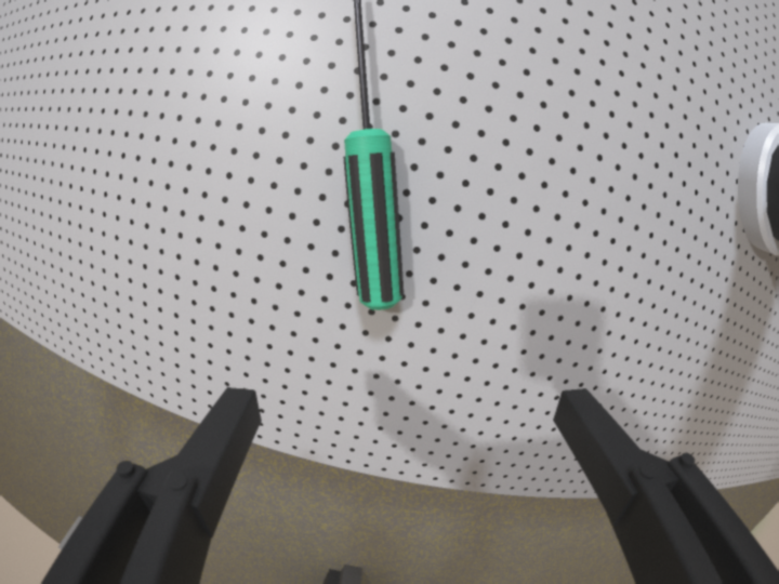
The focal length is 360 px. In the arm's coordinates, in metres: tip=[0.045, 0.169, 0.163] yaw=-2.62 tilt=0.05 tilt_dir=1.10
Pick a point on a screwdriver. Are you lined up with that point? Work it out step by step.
Screwdriver: pixel (372, 201)
Going straight down, the gripper lands at: (408, 308)
Offset right in the image ≈ -0.017 m
Offset up in the image ≈ 0.054 m
Image right, in the arm's axes = (cos(yaw), sin(yaw)) = (cos(-2.62), sin(-2.62)) = (-0.867, -0.498)
Image up, in the arm's axes = (-sin(yaw), cos(yaw)) = (0.498, -0.867)
Move = offset right × image right + offset up × image up = -0.017 × (-0.867, -0.498) + 0.054 × (0.498, -0.867) = (0.042, -0.038) m
Target = tip + move = (0.045, 0.169) + (0.042, -0.038) = (0.087, 0.131) m
Length of the move = √(0.042² + (-0.038)²) = 0.057 m
Lined up (within 0.02 m)? 0.057 ≥ 0.02, so no
